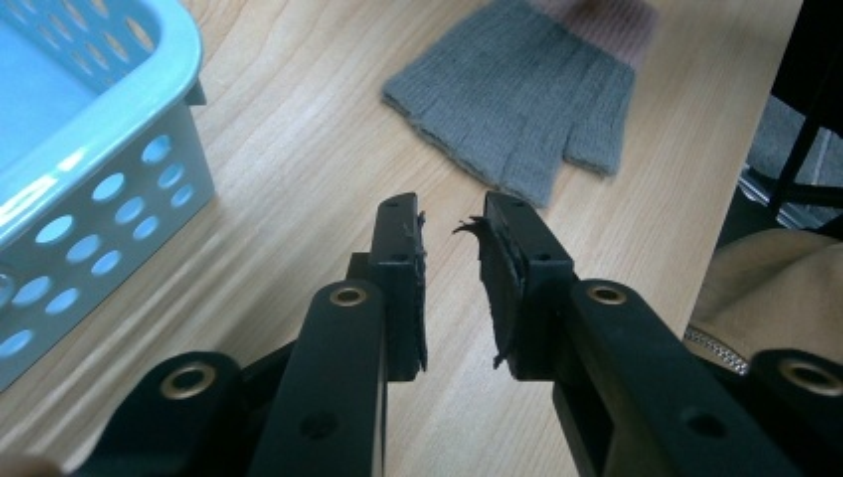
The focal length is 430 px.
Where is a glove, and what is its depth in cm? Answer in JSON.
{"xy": [517, 110], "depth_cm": 21.1}
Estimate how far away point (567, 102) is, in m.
0.221
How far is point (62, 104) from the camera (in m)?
0.164
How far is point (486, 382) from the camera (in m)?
0.169
